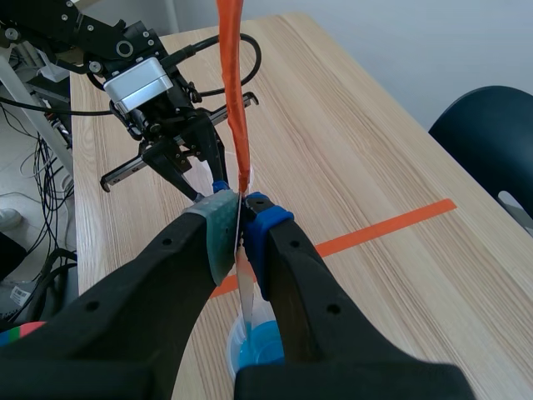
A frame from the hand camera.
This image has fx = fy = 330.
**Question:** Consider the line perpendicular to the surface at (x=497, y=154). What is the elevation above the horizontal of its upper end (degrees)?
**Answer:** 32

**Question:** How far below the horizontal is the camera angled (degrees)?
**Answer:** 54

